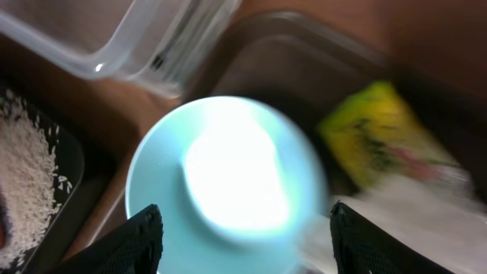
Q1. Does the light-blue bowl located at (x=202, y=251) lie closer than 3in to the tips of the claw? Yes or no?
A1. No

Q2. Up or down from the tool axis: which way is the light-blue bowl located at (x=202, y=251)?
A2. Down

